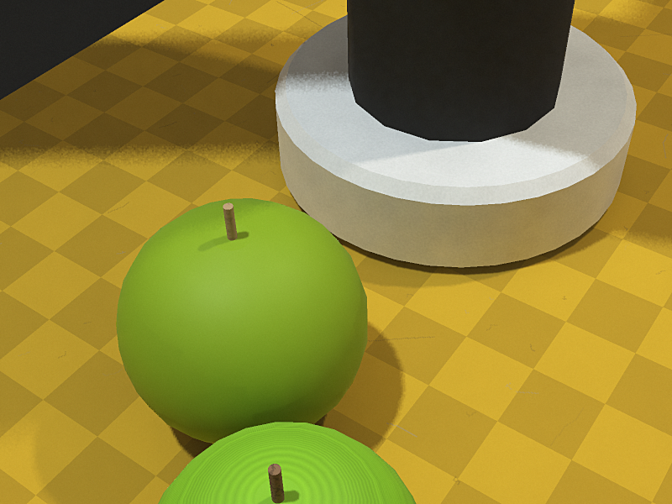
| depth at the surface at column 297, row 186 (millimetres) | 315 |
| camera-nearest of the surface at column 172, row 346 and the surface at column 636, row 91 | surface at column 172, row 346 |
| camera depth of the surface at column 415, row 13 (millimetres) | 268 |
| the surface at column 142, row 165 depth from viewpoint (millimetres) | 346 |
| point-to-point distance the surface at column 142, row 165–the surface at column 636, row 91 (millimetres) | 203 |
| the surface at column 502, row 205 depth value (millimetres) | 279 |
